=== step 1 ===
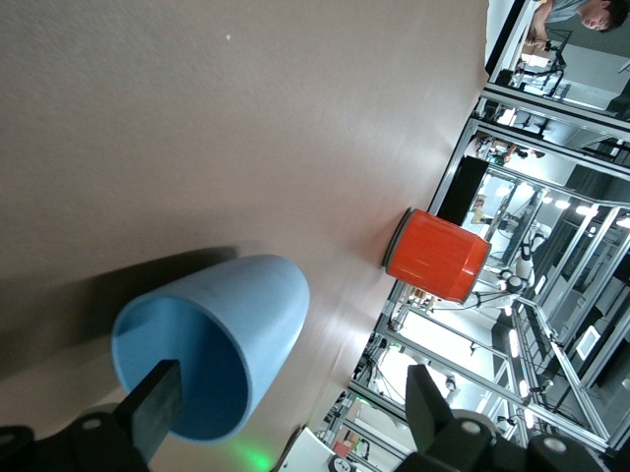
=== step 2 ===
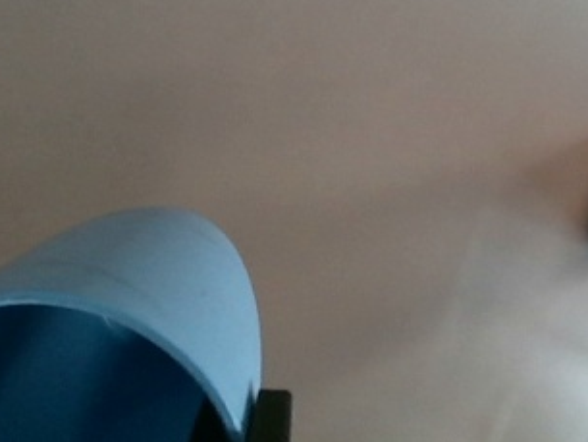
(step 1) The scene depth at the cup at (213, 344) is 22 cm.
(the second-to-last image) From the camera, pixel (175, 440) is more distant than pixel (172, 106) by 14 cm.
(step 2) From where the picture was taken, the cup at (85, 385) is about 23 cm away.
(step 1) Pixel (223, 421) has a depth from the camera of 19 cm.
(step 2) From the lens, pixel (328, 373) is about 56 cm away.
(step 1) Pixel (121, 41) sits 13 cm from the camera.
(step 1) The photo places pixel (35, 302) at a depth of 14 cm.
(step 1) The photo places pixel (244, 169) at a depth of 23 cm.
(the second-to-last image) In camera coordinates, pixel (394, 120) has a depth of 48 cm.
